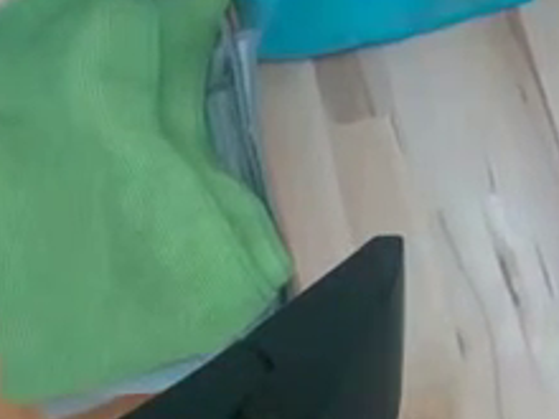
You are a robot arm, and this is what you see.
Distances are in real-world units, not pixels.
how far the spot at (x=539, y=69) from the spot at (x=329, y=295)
427 millimeters
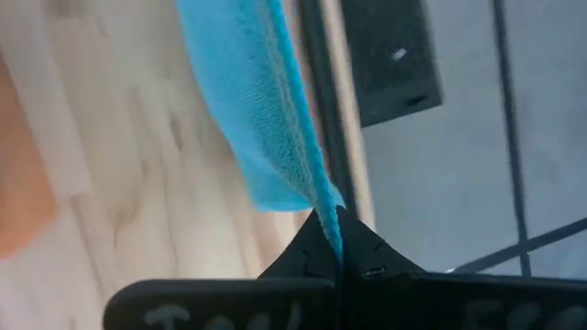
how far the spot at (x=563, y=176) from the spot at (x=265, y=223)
2137 millimeters
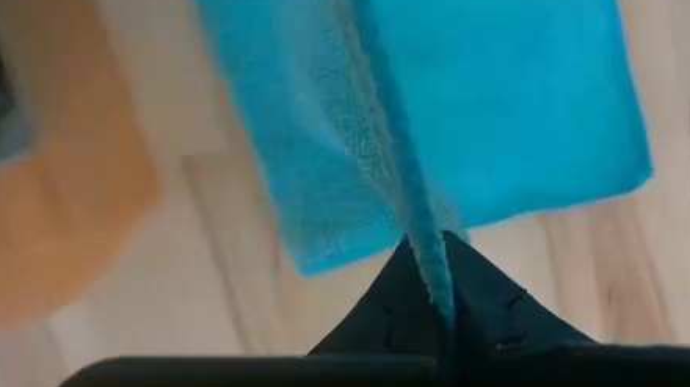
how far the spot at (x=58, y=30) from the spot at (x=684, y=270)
265 millimeters
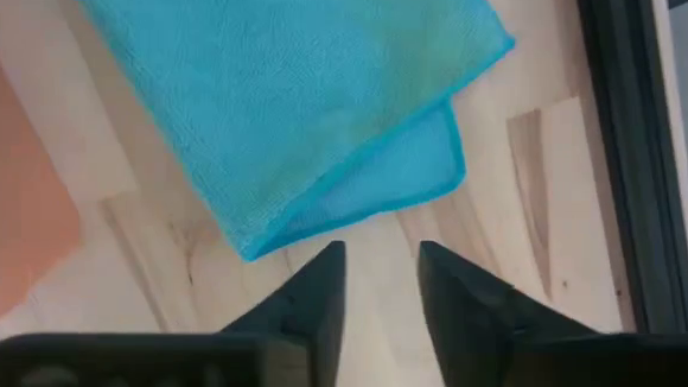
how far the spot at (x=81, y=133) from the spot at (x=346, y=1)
134 millimeters
